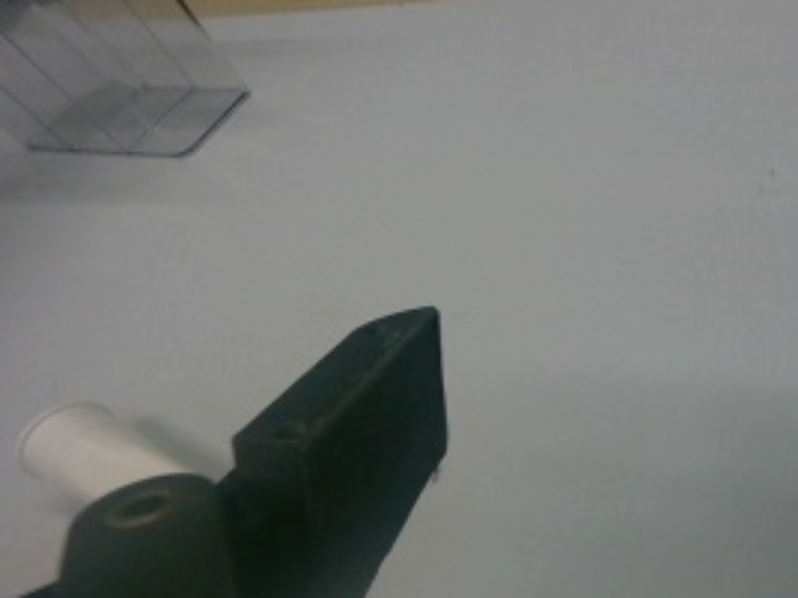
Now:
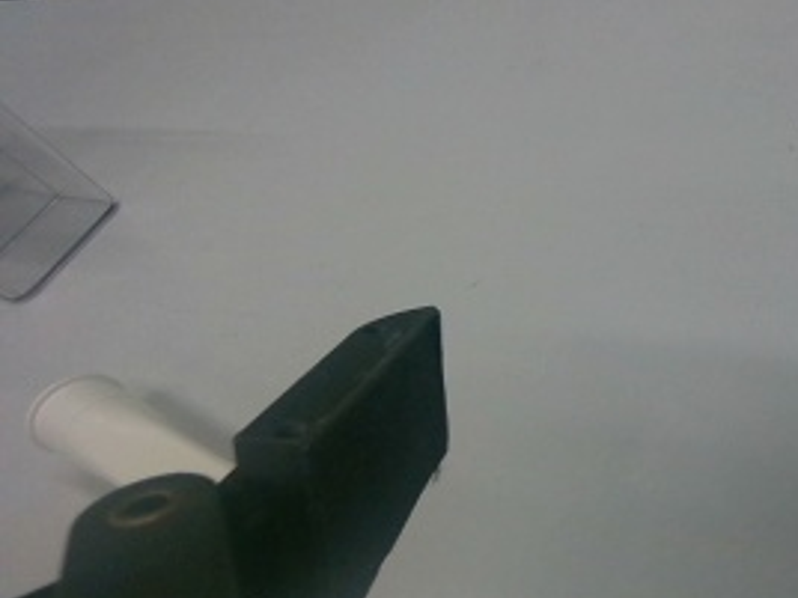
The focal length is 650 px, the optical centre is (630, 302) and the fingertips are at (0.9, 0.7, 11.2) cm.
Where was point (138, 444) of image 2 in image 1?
[127, 470]
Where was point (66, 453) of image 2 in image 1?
[55, 481]
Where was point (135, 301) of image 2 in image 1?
[124, 329]
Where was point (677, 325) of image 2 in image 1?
[664, 356]
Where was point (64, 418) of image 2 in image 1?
[53, 445]
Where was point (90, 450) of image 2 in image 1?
[79, 477]
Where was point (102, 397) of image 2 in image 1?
[93, 424]
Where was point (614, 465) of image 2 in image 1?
[609, 485]
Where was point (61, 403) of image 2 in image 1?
[51, 430]
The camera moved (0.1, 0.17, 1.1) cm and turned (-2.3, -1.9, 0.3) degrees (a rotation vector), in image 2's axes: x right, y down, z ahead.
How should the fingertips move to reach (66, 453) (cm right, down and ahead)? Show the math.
Same point in image 1: (55, 481)
Lens distortion: small
With the camera's turn undone = (55, 481) rotated by (2.3, 1.9, -0.3) degrees = (99, 451)
Parallax in x = 99 - 66 = 33 px
Pixels from centre = 99 - 630 = -531 px
Depth = (focal length * move right - pixels from centre * move ahead) / parallax = (650 * 0.1 - (-531) * 1.1) / 33 = (65 - (-584.1)) / 33 = 649.1 / 33 = 19.7 cm
Right of the camera ≈ -17.3 cm
Down from the camera ≈ 4.6 cm
Offset = (right, down, depth) - fingertips = (-17.3, 4.6, 19.7) - (0.9, 0.7, 11.2) = (-18.2, 3.9, 8.5) cm
Between the fingers? no
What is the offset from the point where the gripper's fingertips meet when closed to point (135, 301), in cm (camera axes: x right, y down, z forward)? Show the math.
Same point in image 1: (124, 329)
Lens distortion: small
With the camera's turn undone = (124, 329) rotated by (2.3, 1.9, -0.3) degrees = (158, 305)
Parallax in x = 158 - 135 = 23 px
Pixels from centre = 158 - 630 = -472 px
Depth = (focal length * move right - pixels from centre * move ahead) / parallax = (650 * 0.1 - (-472) * 1.1) / 23 = (65 - (-519.2)) / 23 = 584.2 / 23 = 25.4 cm
Right of the camera ≈ -19.6 cm
Down from the camera ≈ 0.0 cm
Offset = (right, down, depth) - fingertips = (-19.6, 0.0, 25.4) - (0.9, 0.7, 11.2) = (-20.5, -0.7, 14.2) cm
Between the fingers? no
